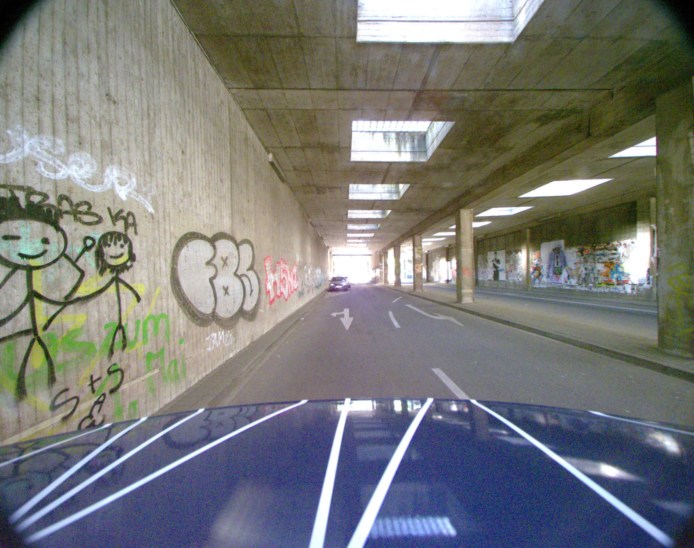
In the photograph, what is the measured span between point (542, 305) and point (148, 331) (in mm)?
14038

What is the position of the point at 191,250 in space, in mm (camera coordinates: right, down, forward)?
(-2166, -360, 3371)

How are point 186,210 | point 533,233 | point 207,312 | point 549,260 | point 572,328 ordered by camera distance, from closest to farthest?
point 186,210 → point 207,312 → point 572,328 → point 549,260 → point 533,233

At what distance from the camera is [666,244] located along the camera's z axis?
376 cm

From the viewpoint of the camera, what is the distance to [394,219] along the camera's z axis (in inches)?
573

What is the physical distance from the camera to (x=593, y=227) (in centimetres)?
1310

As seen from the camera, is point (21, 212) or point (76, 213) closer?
point (21, 212)

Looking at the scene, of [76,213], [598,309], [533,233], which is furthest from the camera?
[533,233]

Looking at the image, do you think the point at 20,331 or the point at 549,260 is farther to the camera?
the point at 549,260

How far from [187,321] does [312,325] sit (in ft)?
16.9

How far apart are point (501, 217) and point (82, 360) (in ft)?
58.7

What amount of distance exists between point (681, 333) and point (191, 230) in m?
7.26

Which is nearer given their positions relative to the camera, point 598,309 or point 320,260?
point 598,309

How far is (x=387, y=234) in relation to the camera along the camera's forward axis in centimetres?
2033

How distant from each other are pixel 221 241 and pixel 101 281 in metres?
2.15

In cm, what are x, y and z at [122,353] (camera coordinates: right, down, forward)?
(-214, 73, 231)

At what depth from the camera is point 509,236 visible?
19963 millimetres

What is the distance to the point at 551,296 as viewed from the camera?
1435 centimetres

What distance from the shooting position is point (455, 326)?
24.0ft

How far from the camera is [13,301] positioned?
1.57m

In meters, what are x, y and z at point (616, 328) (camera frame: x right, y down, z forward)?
(7.16, 1.40, 6.50)

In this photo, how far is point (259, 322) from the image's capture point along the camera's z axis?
592cm

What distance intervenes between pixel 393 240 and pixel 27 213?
78.6 feet
